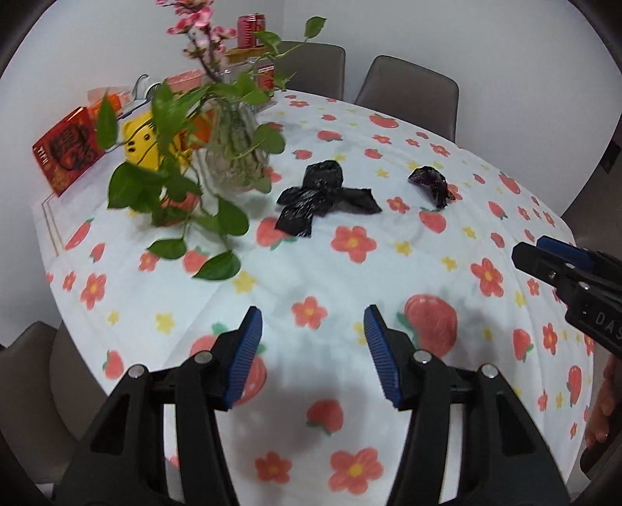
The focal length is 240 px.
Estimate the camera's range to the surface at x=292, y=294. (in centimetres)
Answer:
Roughly 24.7 centimetres from the viewpoint.
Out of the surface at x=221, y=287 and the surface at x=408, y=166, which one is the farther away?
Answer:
The surface at x=408, y=166 is further away.
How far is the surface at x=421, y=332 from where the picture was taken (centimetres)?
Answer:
Maybe 22.9 centimetres.
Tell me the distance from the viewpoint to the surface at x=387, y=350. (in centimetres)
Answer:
Roughly 8.3 centimetres from the viewpoint.
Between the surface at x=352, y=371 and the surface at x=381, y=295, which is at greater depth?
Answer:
The surface at x=381, y=295 is farther.
